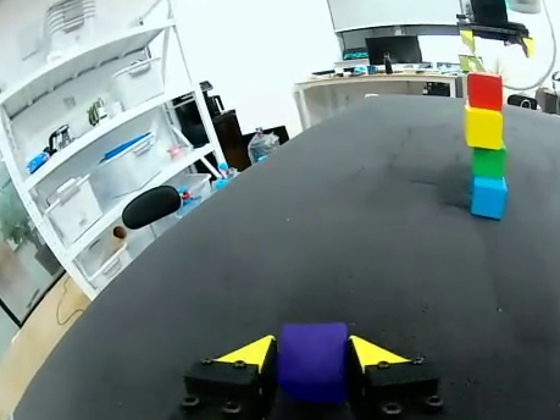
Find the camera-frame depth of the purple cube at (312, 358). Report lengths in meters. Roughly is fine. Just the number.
0.09

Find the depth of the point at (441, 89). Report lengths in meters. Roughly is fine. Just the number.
1.92

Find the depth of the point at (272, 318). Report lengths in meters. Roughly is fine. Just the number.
0.15

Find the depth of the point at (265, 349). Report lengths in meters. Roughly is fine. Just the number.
0.09

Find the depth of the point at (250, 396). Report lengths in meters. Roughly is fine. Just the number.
0.06

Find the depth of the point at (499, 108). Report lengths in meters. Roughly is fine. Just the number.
0.14

